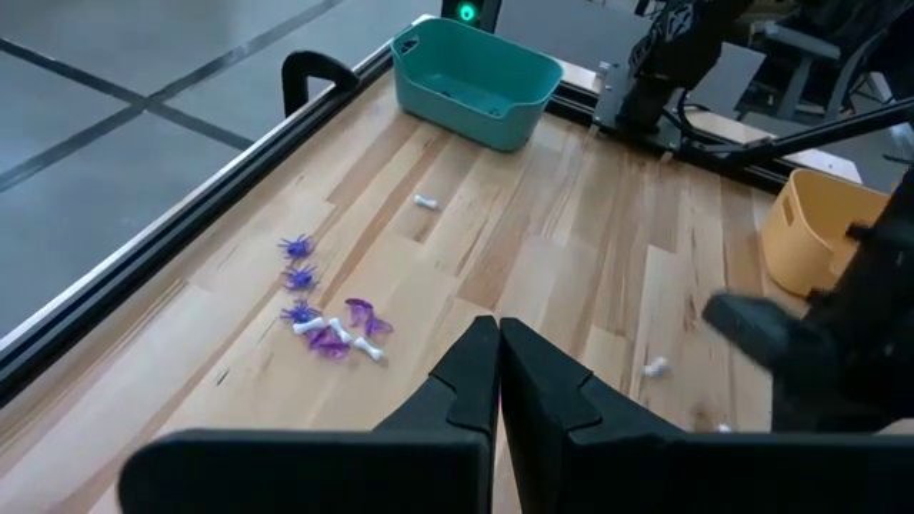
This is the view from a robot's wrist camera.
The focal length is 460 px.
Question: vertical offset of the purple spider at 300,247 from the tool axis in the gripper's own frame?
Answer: Down: 81 mm

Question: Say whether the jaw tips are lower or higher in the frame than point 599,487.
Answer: Higher

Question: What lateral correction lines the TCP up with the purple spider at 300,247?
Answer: Left: 161 mm

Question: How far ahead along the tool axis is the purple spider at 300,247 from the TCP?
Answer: 314 mm

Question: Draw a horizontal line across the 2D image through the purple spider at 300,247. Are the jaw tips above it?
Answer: No

